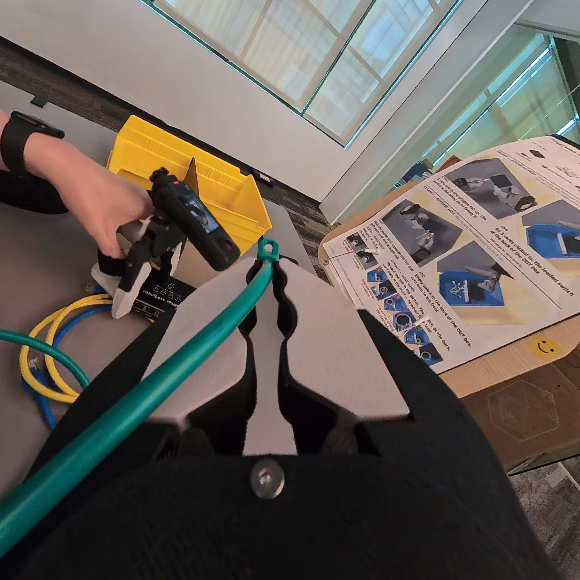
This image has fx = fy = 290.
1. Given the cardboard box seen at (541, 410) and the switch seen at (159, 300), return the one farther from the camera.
The cardboard box.
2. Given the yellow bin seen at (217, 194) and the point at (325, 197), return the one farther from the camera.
The point at (325, 197).
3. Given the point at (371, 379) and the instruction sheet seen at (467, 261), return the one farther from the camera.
The instruction sheet seen at (467, 261).
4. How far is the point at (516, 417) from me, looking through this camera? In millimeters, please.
2223 millimeters.
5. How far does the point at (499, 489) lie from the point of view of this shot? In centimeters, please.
5.7 centimeters.
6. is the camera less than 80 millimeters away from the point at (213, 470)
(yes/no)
Yes.
